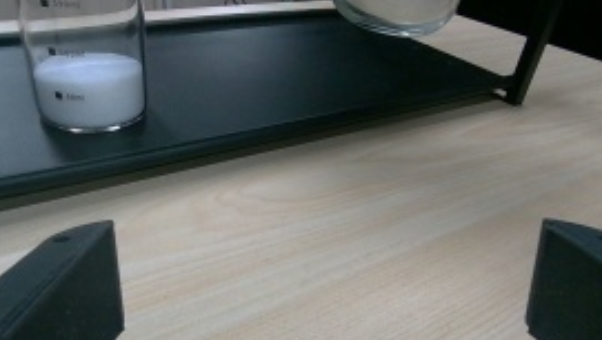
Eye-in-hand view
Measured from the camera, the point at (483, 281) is 191 mm away.
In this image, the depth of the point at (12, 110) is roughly 254 mm.
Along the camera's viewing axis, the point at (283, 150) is 267 mm out.
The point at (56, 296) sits 70 mm from the camera.
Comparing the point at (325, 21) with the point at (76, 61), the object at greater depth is the point at (325, 21).
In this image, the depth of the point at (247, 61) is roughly 355 mm.
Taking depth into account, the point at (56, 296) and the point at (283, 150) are 201 mm apart.
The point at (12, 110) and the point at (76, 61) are 62 mm apart.
